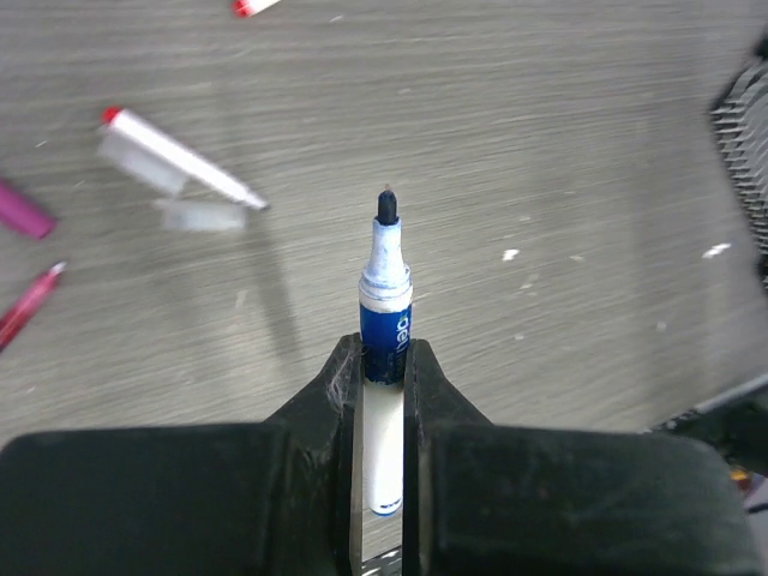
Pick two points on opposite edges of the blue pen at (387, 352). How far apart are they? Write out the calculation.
Actual size ≈ 1.2 cm
Edge pixels: (364, 352), (406, 352)
Size in pixels = 406 - 364 = 42 px
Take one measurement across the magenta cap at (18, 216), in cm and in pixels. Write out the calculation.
Actual size ≈ 1.4 cm
Edge pixels: (11, 227), (30, 200)
Size in pixels = √((30 - 11)² + (227 - 200)²) = 33 px
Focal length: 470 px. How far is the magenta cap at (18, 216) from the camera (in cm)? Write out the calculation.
Distance from the camera = focal length × actual size / size in pixels = 470 × 1.4 / 33 = 19.9 cm
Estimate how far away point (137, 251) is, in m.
0.23
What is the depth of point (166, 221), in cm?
23.6
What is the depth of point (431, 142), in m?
0.29
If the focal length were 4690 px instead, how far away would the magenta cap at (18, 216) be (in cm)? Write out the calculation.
Distance from the camera = focal length × actual size / size in pixels = 4690 × 1.4 / 33 = 199.0 cm
